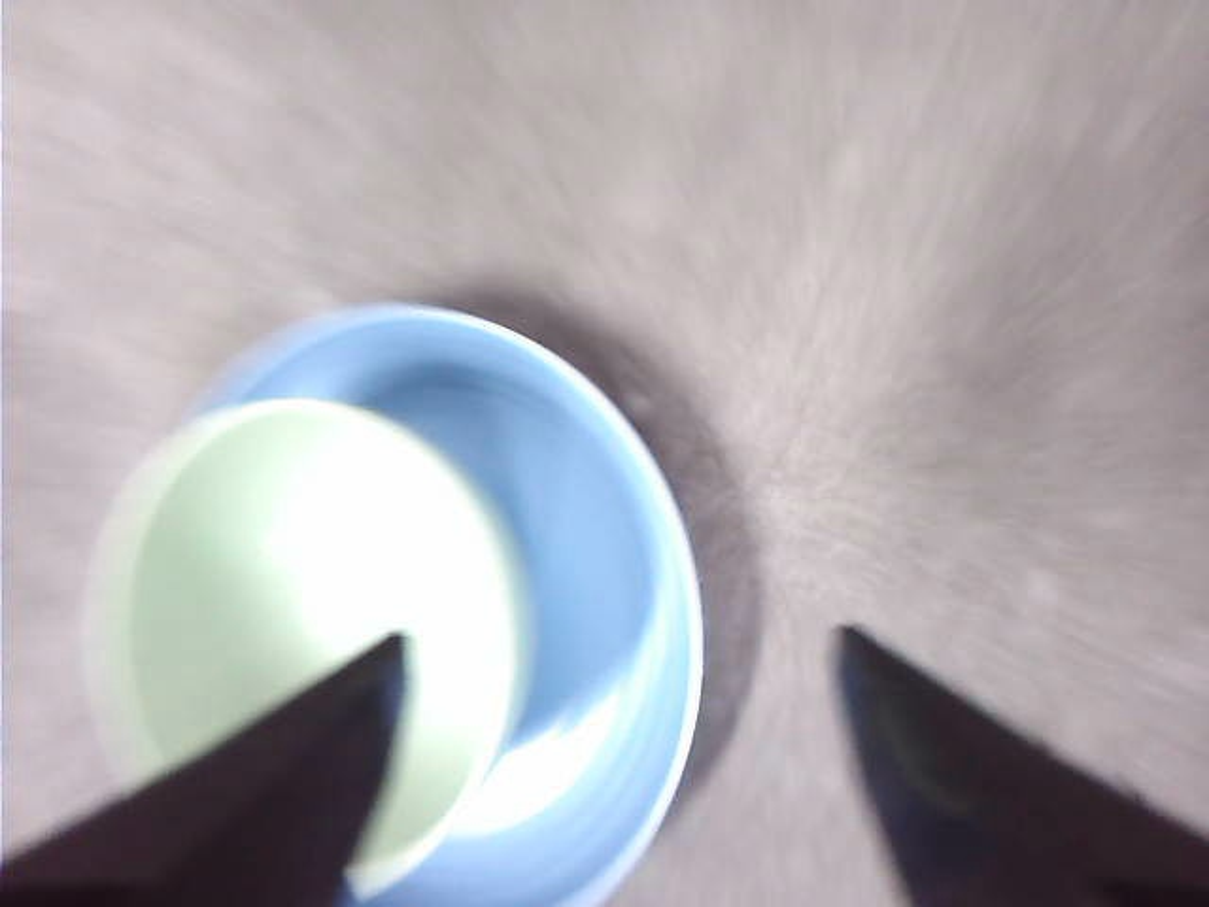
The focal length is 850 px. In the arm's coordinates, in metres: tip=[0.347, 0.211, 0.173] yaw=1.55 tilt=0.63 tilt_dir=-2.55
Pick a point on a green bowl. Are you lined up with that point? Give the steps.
Green bowl: at (291, 530)
Going straight down, the gripper lands at: (801, 614)
Offset right in the picture ≈ -0.163 m
Offset up in the picture ≈ 0.024 m
Picture right, in the arm's axes = (cos(yaw), sin(yaw)) = (cos(1.55), sin(1.55)) = (0.021, 1.000)
Picture up, in the arm's axes = (-sin(yaw), cos(yaw)) = (-1.000, 0.021)
Move = offset right * picture right + offset up * picture up = -0.163 * (0.021, 1.000) + 0.024 * (-1.000, 0.021) = (-0.027, -0.162) m
Goal = tip + move = (0.347, 0.211) + (-0.027, -0.162) = (0.320, 0.049) m
Distance to move = sqrt((-0.027)^2 + (-0.162)^2) = 0.164 m
Lined up (within 0.02 m)? 0.164 >= 0.02, so no
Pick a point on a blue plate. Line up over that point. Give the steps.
Blue plate: at (569, 807)
Going straight down, the gripper lands at: (801, 614)
Offset right in the picture ≈ -0.072 m
Offset up in the picture ≈ -0.062 m
Picture right, in the arm's axes = (cos(yaw), sin(yaw)) = (cos(1.55), sin(1.55)) = (0.021, 1.000)
Picture up, in the arm's axes = (-sin(yaw), cos(yaw)) = (-1.000, 0.021)
Move = offset right * picture right + offset up * picture up = -0.072 * (0.021, 1.000) + (-0.062) * (-1.000, 0.021) = (0.060, -0.073) m
Goal = tip + move = (0.347, 0.211) + (0.060, -0.073) = (0.407, 0.138) m
Distance to move = sqrt(0.060^2 + (-0.073)^2) = 0.094 m
Lined up before the move (within 0.02 m)? 0.094 >= 0.02, so no
